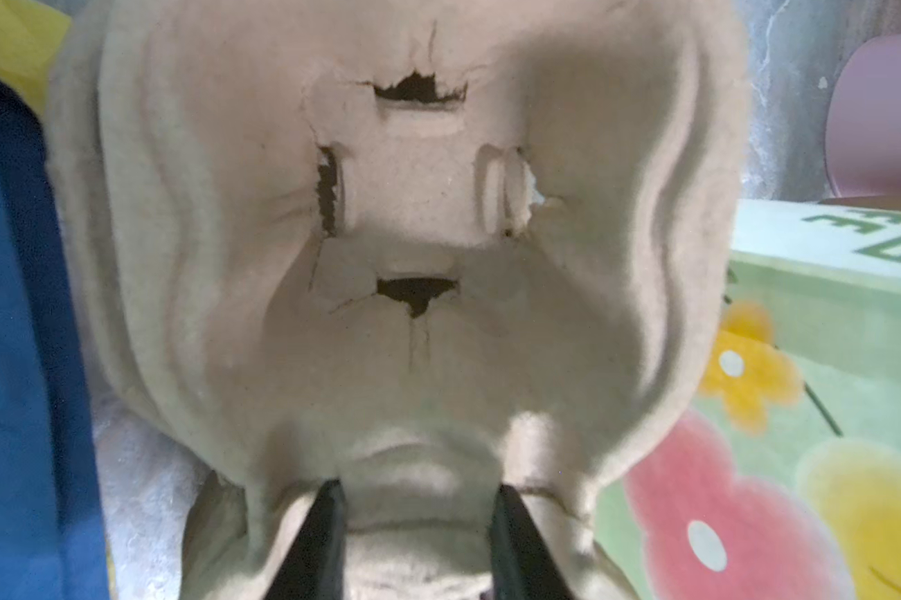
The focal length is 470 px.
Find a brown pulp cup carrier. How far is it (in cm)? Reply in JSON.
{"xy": [403, 28], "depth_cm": 8.0}
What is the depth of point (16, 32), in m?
0.09
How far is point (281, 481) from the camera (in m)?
0.09
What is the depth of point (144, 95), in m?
0.07
